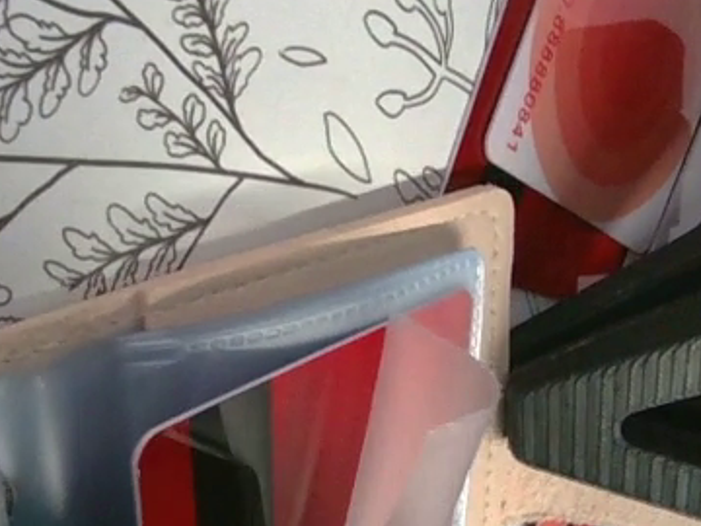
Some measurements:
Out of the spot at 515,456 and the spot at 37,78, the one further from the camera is the spot at 515,456.
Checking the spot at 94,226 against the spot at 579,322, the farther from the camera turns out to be the spot at 579,322.
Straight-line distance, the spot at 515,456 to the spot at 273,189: 61 mm.
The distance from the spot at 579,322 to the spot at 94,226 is 77 mm.
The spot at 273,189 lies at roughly 96 mm from the camera.
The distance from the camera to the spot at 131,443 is 82 mm.
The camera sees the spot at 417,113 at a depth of 110 mm.
